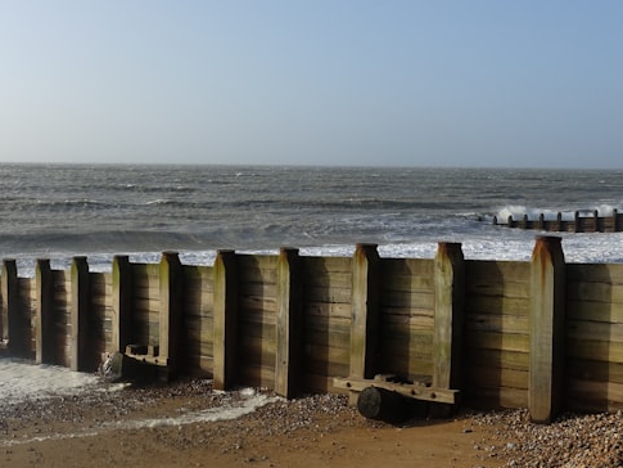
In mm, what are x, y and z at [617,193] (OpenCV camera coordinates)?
(27295, -3696, 81161)

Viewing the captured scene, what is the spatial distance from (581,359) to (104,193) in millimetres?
63045

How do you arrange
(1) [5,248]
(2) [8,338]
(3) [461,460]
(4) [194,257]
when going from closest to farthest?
(3) [461,460]
(2) [8,338]
(4) [194,257]
(1) [5,248]

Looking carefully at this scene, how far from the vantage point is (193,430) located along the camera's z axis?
8598 mm

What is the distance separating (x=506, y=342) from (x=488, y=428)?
0.84m

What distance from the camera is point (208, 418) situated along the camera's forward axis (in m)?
9.03

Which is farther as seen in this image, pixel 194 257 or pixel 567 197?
pixel 567 197

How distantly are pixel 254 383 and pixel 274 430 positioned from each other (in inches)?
58.9

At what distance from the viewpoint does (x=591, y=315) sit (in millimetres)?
7718

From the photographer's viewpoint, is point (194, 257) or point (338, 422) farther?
point (194, 257)

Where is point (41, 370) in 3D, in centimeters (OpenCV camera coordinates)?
(-386, 197, 1202)

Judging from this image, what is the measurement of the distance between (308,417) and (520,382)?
6.83 ft

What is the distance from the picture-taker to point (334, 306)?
9191mm

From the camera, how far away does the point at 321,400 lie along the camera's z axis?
9.12 metres

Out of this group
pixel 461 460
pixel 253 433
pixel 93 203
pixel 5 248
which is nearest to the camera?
pixel 461 460

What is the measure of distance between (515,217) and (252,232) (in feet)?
45.1

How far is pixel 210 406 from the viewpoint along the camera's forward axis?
948cm

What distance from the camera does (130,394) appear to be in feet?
33.9

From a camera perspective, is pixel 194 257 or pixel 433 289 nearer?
pixel 433 289

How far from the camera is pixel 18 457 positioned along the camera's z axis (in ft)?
26.3

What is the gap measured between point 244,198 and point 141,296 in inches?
2100

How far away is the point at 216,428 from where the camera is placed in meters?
8.58

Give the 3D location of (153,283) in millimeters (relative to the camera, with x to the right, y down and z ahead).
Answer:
(-2057, 646, 11040)
